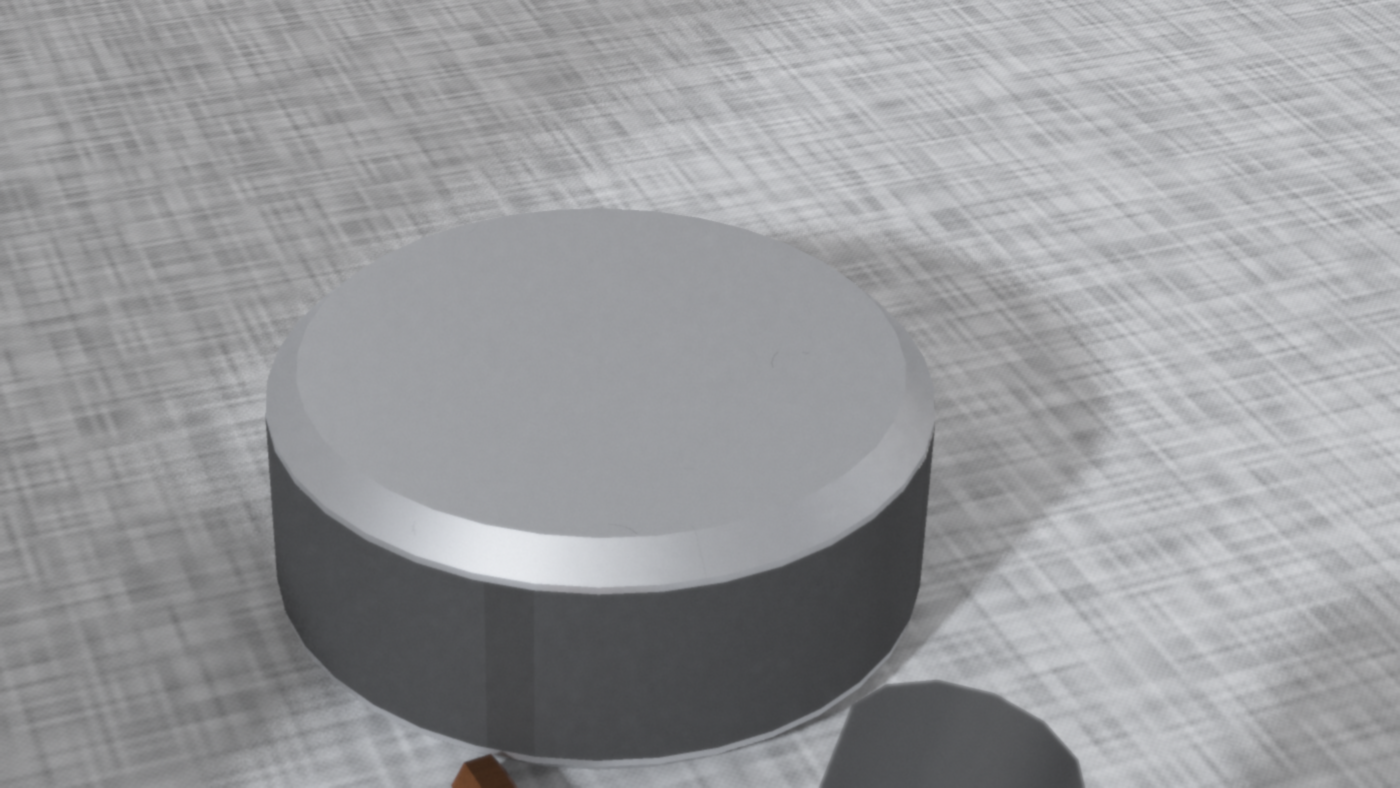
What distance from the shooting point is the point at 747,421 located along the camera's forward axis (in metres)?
0.328

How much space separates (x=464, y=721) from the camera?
12.62 inches

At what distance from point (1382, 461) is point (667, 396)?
11.7cm

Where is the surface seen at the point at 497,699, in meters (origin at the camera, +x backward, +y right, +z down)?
(-0.317, -0.024, 0.036)

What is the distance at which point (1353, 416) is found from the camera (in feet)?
1.302

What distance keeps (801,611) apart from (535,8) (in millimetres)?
217

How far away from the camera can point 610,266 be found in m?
0.358

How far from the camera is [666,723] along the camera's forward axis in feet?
1.045

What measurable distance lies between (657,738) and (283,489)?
0.055 metres

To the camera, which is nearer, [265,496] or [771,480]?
[771,480]

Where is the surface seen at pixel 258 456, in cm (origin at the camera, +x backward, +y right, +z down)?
(-38.0, -6.3, 0.9)

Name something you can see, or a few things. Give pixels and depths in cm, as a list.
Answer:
- can (599, 486): 31.6 cm

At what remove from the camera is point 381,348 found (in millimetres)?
340

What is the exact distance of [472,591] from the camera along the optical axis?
1.014 feet

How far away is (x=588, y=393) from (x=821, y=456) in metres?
0.031

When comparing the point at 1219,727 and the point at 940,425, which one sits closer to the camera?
the point at 1219,727

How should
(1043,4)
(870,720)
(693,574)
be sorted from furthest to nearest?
(1043,4) → (693,574) → (870,720)

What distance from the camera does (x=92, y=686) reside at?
0.337 m
